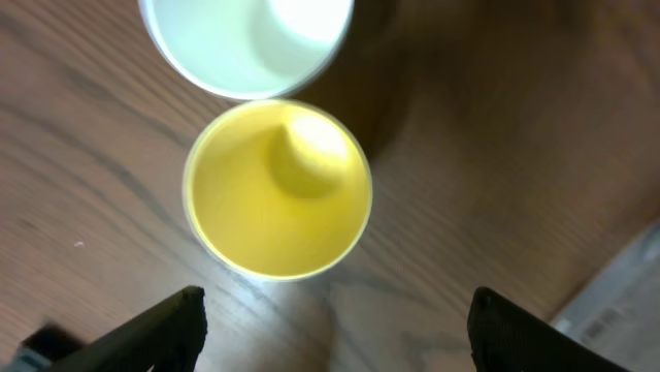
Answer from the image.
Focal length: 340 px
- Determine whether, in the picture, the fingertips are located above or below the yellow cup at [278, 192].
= below
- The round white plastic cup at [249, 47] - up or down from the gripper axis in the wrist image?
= up
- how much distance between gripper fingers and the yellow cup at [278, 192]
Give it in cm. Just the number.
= 12.1
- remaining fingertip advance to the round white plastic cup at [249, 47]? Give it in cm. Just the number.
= 13.5
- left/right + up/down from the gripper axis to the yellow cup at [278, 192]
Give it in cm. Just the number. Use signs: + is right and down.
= [-3.3, 2.3]
